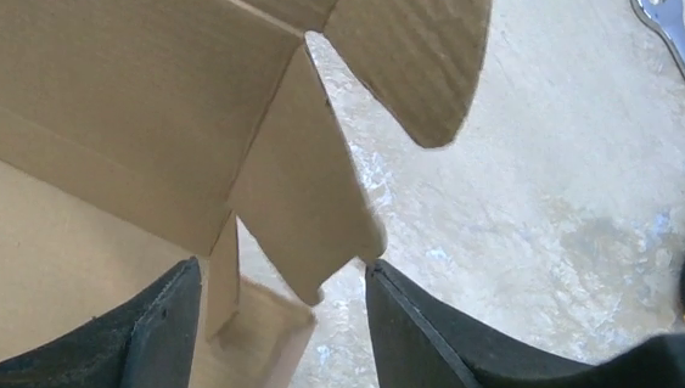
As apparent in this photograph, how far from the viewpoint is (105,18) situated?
0.418 ft

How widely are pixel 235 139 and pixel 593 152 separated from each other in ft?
0.781

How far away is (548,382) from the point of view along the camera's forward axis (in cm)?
4.7

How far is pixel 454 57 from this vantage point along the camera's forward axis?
89 millimetres

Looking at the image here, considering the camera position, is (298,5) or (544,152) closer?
(298,5)

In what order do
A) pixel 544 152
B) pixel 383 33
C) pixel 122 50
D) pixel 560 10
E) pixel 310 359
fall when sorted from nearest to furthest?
pixel 383 33 < pixel 122 50 < pixel 310 359 < pixel 544 152 < pixel 560 10

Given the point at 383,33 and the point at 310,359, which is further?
the point at 310,359

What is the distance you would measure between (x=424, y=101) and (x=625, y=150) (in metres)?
0.270

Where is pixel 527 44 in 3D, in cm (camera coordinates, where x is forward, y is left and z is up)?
(31.9, -10.8, 8.9)

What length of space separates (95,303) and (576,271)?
0.242 meters

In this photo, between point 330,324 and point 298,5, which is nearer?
point 298,5

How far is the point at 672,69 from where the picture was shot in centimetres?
34.8

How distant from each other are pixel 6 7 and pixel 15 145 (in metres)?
0.087

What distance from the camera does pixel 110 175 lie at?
0.200 m

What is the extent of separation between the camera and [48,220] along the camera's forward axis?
0.222 m

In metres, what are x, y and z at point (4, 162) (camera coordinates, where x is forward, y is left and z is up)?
(0.221, 0.152, 0.014)

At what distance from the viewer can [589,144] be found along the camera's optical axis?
12.44 inches

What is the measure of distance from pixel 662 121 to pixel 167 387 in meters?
0.337

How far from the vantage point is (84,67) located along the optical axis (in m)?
0.146

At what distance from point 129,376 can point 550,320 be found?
0.252 metres

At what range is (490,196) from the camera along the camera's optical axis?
0.290m

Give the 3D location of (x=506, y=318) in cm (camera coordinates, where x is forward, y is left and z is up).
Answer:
(27.7, -8.1, -6.2)

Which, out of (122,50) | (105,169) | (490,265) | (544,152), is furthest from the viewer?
(544,152)
